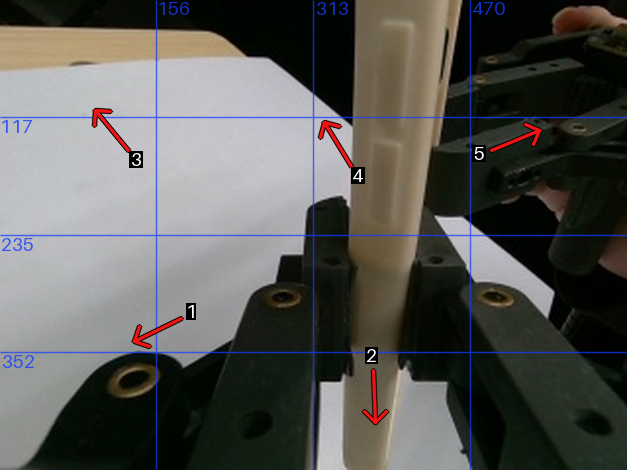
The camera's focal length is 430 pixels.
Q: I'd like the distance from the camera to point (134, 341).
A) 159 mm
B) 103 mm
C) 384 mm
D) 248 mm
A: D)
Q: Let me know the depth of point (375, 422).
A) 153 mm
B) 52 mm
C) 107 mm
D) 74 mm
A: C)
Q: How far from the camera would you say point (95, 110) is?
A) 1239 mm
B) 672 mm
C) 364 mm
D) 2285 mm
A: C)
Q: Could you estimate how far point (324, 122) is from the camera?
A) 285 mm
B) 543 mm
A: B)
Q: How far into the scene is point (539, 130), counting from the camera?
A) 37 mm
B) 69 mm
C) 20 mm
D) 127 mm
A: D)
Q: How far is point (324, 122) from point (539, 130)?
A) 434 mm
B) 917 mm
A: A)
